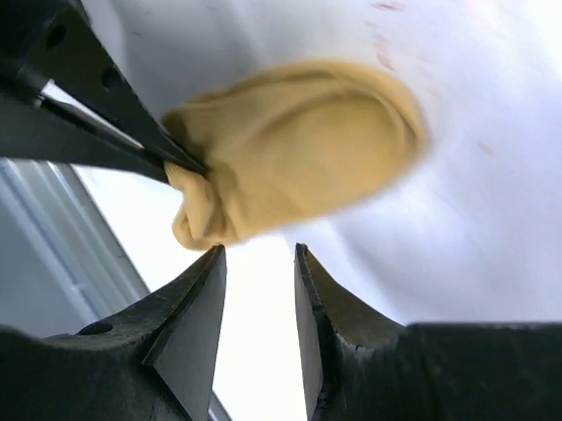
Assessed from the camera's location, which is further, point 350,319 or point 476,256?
point 476,256

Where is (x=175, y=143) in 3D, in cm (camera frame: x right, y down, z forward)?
(-4.8, -3.0, 17.9)

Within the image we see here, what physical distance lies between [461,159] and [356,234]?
59mm

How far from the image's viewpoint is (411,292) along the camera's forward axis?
189 mm

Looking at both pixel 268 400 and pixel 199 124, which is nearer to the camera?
pixel 199 124

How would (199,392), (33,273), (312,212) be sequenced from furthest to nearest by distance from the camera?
(33,273), (312,212), (199,392)

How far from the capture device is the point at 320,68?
156mm

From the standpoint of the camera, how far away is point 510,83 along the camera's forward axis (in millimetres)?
136

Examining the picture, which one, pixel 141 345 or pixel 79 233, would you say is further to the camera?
pixel 79 233

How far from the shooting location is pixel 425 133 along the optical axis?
155 millimetres

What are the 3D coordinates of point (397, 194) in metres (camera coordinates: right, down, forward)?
(0.050, -0.007, 0.171)

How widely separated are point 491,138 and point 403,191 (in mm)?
39

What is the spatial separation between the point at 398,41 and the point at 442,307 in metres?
0.119

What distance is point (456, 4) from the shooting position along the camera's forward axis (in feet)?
0.436

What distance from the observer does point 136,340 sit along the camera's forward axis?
0.063 metres

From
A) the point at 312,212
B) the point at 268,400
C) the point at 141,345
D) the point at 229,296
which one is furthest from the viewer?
the point at 268,400

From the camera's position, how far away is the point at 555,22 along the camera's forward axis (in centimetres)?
12.4

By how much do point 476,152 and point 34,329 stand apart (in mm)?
448

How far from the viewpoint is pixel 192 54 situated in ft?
0.612

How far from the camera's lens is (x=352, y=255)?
0.641 ft

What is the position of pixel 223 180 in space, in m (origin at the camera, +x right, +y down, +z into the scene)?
(-0.028, -0.015, 0.195)

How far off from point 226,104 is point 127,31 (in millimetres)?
73

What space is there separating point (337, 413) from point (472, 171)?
120 millimetres
